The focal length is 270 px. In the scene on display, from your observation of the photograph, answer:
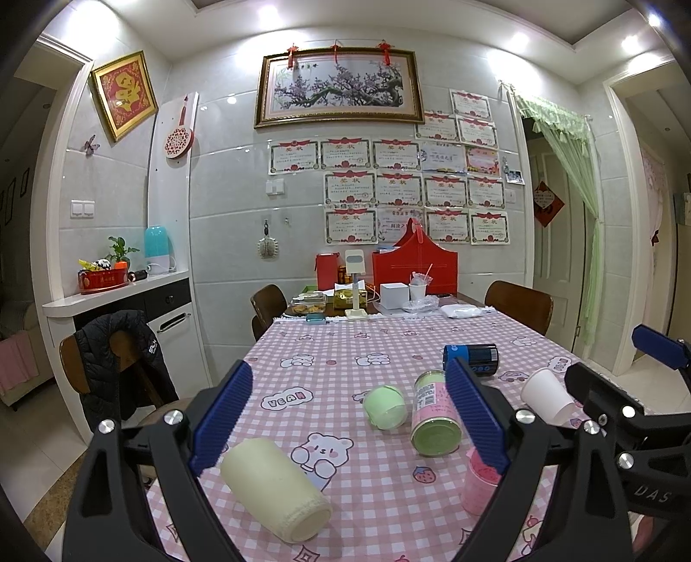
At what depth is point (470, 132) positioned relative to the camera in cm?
129.1

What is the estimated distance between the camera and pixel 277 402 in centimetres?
43.4

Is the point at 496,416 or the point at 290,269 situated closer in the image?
the point at 496,416

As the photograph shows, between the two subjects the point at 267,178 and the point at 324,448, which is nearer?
the point at 324,448

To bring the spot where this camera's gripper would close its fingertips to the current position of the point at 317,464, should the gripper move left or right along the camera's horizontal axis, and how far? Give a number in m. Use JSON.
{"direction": "left", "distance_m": 0.039}

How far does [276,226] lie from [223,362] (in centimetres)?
91.6

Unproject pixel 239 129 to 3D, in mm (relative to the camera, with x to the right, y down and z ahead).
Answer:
(-638, -948, 1273)

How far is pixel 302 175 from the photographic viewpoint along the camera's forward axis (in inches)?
52.75

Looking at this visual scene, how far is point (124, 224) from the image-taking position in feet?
3.610

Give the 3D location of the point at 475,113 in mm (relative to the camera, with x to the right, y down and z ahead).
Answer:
(806, -1108, 1264)

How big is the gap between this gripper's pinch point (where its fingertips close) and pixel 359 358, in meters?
0.504

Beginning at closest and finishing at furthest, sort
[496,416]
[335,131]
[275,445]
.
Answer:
[496,416]
[275,445]
[335,131]

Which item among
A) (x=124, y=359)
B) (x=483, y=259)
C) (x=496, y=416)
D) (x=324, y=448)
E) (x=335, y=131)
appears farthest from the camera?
(x=483, y=259)

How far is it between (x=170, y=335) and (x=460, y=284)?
1648 millimetres

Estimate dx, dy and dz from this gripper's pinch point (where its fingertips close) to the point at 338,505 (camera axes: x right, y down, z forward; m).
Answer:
(-0.010, 0.204, 0.092)

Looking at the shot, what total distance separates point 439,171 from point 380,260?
25.63 inches

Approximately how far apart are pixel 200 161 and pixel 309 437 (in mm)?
1612

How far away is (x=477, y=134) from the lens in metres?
1.293

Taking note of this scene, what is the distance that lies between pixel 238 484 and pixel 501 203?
1.732 meters

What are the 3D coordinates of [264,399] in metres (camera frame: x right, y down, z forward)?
(-0.152, 0.201, 0.443)

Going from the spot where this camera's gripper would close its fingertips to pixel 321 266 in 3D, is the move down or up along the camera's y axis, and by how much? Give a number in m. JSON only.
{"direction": "up", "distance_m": 0.146}

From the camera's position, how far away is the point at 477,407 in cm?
8.2

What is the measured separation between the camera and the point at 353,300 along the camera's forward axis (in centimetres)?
95.6

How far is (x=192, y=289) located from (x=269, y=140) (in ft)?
3.253

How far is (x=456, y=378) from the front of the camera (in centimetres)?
10.1

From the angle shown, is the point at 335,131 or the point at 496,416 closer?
the point at 496,416

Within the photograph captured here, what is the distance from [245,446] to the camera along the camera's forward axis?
0.224 meters
